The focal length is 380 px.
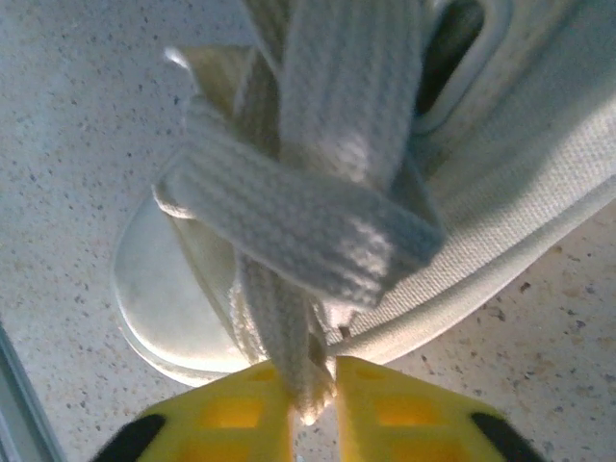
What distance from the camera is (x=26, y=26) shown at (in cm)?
24.3

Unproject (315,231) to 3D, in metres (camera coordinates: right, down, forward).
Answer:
(0.001, 0.000, 0.052)

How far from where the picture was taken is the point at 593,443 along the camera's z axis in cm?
10.9

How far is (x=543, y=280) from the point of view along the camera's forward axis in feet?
0.381

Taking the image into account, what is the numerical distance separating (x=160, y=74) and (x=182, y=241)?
120 mm

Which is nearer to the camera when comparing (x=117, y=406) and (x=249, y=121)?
(x=249, y=121)

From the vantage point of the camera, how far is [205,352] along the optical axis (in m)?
0.111

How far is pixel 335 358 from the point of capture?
8.9 cm

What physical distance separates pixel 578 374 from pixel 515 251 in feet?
0.188

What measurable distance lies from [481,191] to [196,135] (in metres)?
0.053

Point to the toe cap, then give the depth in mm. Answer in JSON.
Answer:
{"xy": [164, 289], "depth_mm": 114}

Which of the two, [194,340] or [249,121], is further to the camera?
[194,340]

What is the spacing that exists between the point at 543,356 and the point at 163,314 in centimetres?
11.8

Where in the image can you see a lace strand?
(279, 327)

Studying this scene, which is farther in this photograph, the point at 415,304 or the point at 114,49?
the point at 114,49

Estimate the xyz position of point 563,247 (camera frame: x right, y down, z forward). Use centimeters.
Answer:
(7.8, 0.4, 11.4)

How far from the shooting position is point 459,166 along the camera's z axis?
0.068m

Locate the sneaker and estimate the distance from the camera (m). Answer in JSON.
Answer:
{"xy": [510, 192], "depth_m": 0.073}

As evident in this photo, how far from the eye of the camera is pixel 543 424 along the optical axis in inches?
4.52

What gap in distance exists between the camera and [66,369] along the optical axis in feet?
0.697
